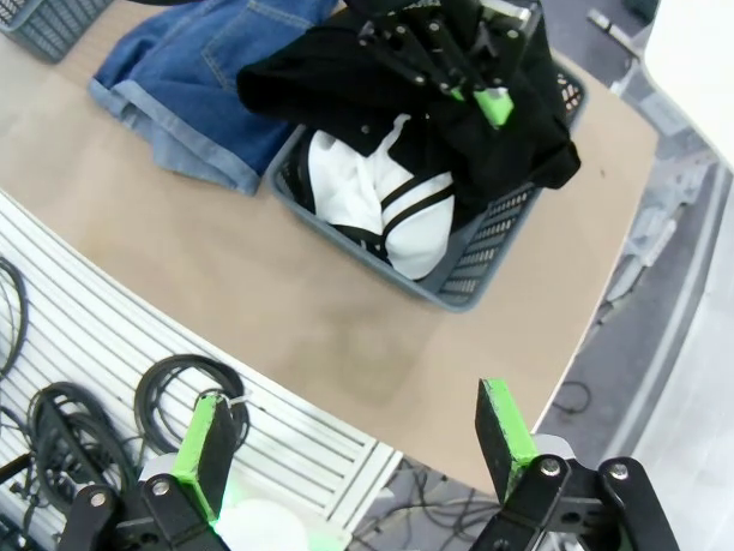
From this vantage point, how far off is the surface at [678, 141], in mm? About 1532mm
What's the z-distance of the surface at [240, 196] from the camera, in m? About 0.495m
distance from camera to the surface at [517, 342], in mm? About 511mm
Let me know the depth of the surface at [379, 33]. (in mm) About 249mm
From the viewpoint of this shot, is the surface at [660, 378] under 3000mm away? Yes
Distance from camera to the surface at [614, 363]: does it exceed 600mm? Yes
